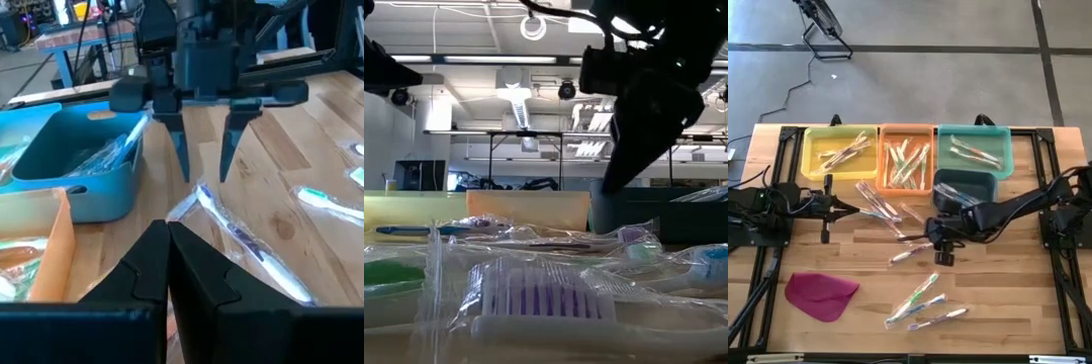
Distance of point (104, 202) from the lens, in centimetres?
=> 36.3
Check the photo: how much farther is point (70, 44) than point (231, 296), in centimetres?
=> 147.8
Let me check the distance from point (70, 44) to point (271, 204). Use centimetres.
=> 149.3
